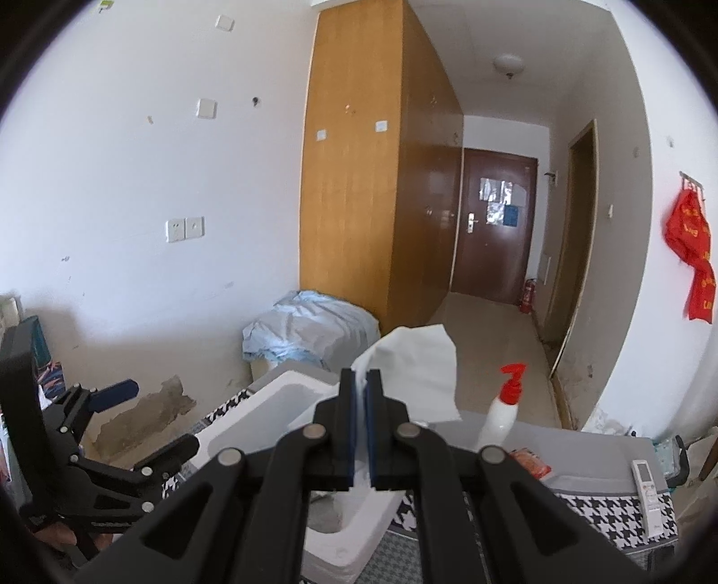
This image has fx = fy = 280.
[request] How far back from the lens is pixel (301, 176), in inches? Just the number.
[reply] 57.4
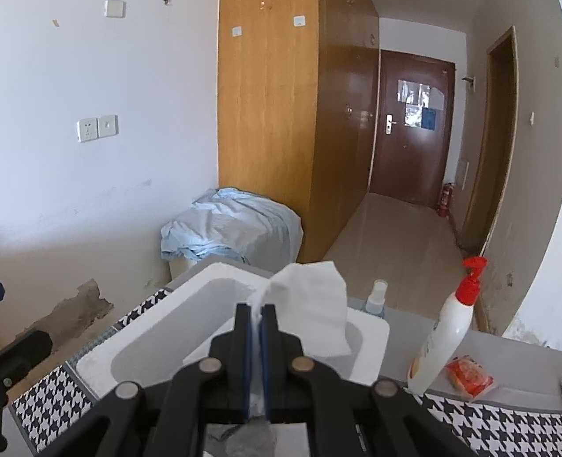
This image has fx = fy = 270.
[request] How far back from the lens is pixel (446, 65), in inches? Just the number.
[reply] 99.1
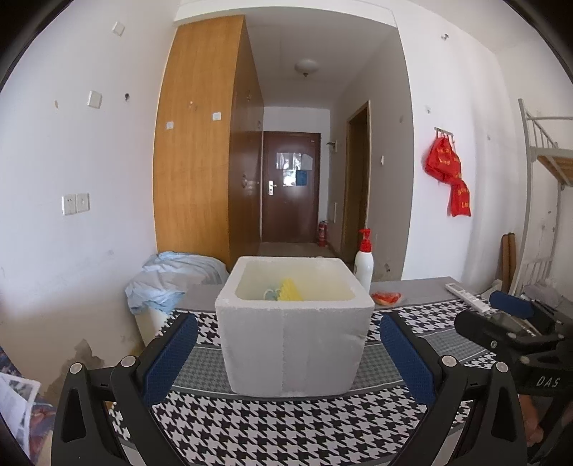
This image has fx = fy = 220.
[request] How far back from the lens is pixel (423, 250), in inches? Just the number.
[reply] 56.7
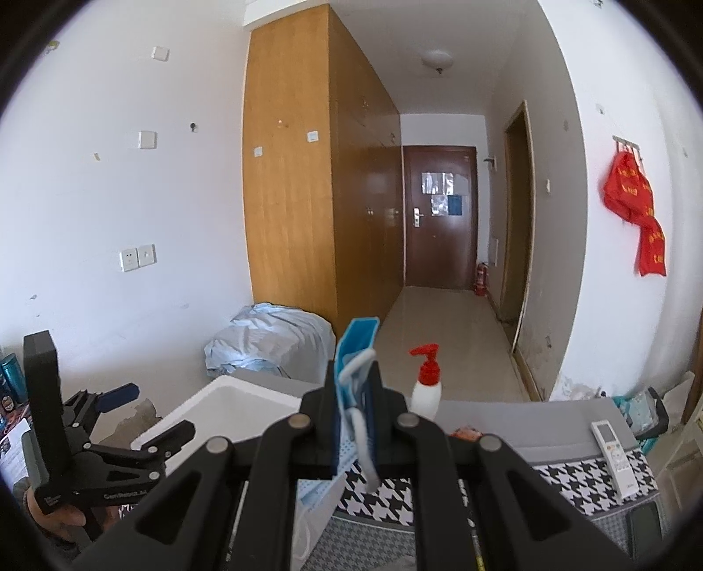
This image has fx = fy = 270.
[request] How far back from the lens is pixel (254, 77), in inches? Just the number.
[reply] 46.1
